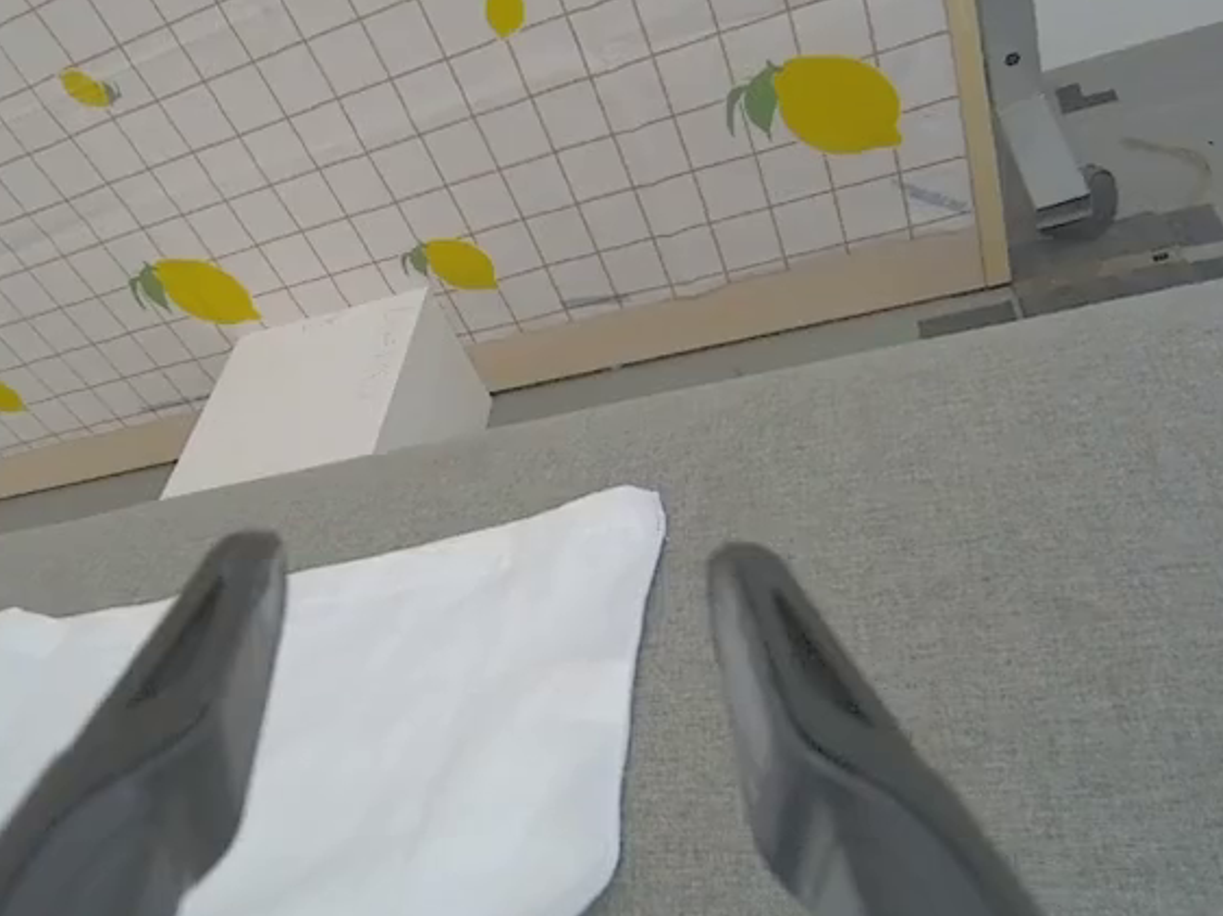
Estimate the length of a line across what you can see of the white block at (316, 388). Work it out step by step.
True size: about 25.7 cm
Endpoints: (200, 413), (466, 357)
Size in pixels = sqrt((466 - 200)^2 + (413 - 357)^2) = 272 px
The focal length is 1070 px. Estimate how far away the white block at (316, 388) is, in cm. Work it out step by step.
Depth = focal length * true size / size in pixels = 1070 * 25.7 / 272 = 101.1 cm
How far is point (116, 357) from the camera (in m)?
1.147
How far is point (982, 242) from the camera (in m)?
0.851
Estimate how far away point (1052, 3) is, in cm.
87.9
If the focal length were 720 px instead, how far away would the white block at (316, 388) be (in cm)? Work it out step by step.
Depth = focal length * true size / size in pixels = 720 * 25.7 / 272 = 68.0 cm
